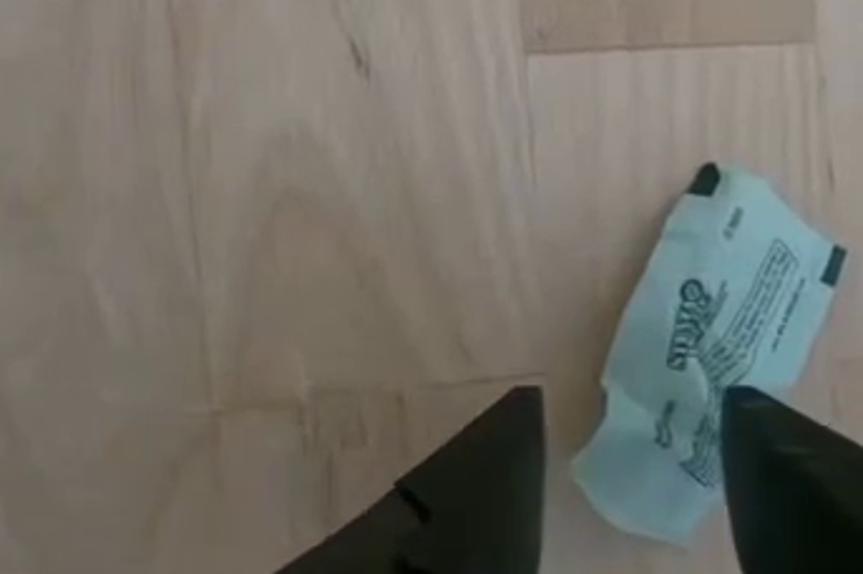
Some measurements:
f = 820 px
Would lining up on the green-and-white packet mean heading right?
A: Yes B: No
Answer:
A
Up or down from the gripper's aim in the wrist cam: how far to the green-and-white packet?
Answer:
Up 0.6 cm.
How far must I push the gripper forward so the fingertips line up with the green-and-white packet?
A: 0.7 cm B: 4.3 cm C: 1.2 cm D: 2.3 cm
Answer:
D
